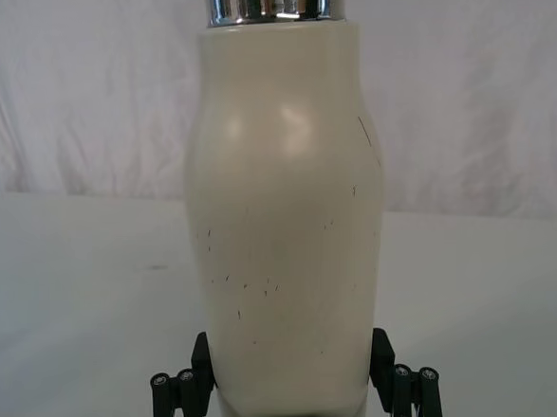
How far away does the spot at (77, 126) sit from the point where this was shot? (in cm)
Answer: The spot at (77, 126) sits about 60.0 cm away.
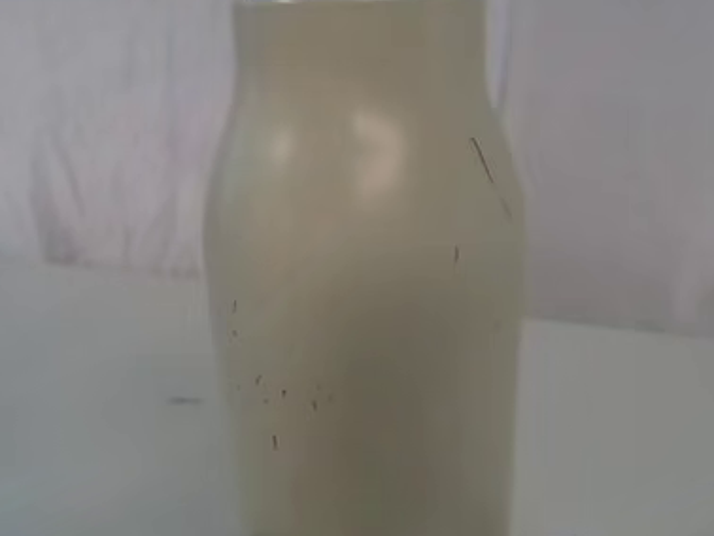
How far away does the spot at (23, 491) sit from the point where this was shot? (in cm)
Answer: The spot at (23, 491) sits about 34.5 cm away.
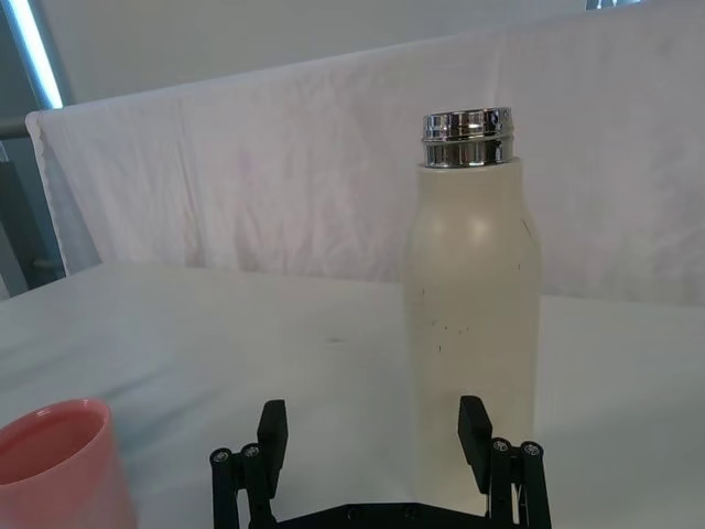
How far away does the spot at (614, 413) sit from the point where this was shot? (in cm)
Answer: The spot at (614, 413) sits about 32.6 cm away.
